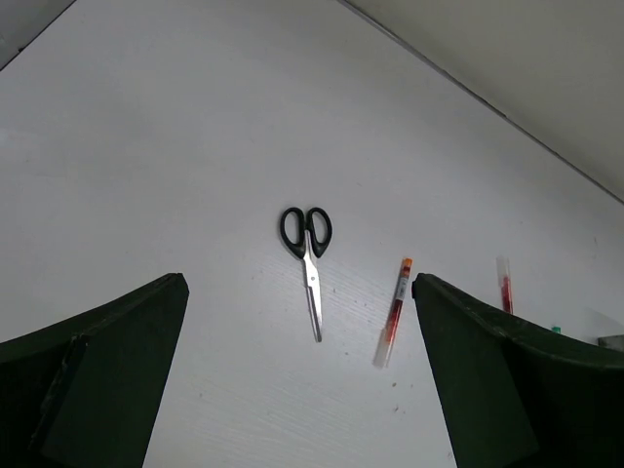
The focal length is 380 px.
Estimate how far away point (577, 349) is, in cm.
7.5
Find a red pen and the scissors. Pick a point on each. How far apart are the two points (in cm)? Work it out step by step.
Red pen: pixel (386, 340), depth ≈ 45.7 cm
Scissors: pixel (308, 249), depth ≈ 44.8 cm
Offset across the image ≈ 14.4 cm
Depth offset = 45.7 − 44.8 = 0.9 cm
Distance = √(offset across the image² + depth offset²) = √(14.4² + 0.9²) = 14.4 cm
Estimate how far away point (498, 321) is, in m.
0.094
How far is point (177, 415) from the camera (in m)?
0.358
